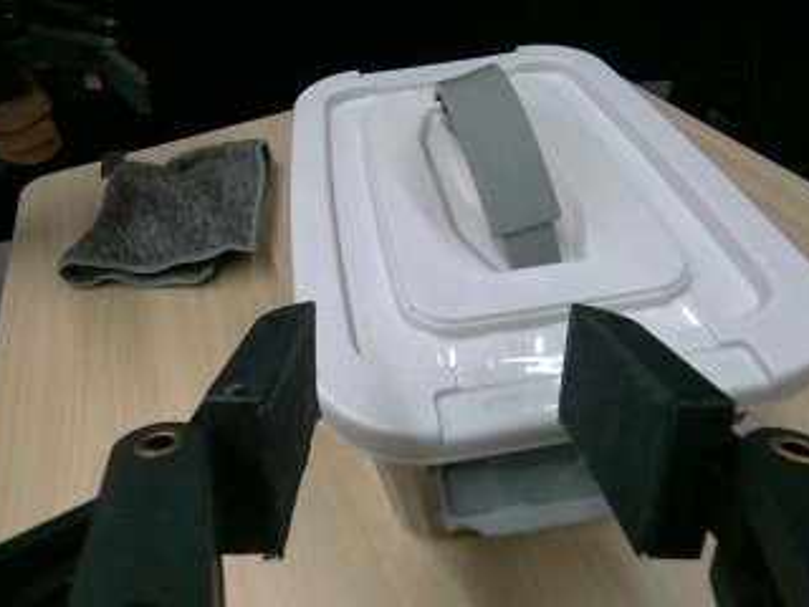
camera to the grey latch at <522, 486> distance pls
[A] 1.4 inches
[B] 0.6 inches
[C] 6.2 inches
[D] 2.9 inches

[C]

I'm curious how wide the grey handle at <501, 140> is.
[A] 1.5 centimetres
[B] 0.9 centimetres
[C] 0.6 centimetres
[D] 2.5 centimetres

[D]

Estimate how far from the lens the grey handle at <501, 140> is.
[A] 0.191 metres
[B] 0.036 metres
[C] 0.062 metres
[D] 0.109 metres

[A]

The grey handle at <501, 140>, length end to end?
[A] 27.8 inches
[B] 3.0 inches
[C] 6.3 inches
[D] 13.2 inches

[B]

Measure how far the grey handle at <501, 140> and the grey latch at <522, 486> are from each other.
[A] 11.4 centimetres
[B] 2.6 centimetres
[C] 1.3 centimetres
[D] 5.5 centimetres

[A]

